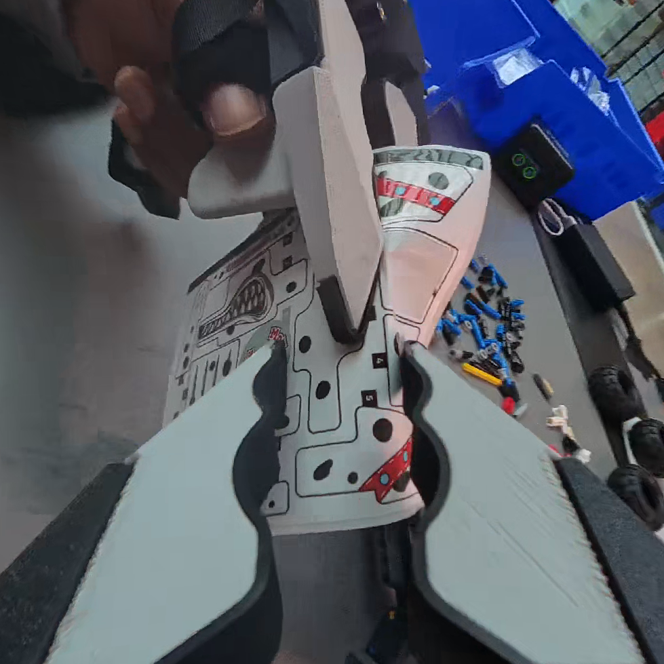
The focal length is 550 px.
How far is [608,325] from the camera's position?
0.62 m

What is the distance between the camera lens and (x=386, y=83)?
18.5 centimetres

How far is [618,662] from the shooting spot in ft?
0.19

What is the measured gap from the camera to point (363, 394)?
13.2cm

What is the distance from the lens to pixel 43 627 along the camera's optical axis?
6.4cm

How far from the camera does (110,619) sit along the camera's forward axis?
65mm

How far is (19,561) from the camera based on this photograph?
0.07 metres

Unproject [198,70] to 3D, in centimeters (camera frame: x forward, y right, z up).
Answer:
(16.7, -3.7, 7.1)

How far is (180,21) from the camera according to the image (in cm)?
17.2

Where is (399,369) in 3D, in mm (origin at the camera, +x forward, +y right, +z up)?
(131, 17, -10)

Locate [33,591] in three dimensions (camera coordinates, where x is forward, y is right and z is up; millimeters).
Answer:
(69, -39, -34)

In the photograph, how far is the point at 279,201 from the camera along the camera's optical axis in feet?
0.51

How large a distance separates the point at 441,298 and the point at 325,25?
0.07 m
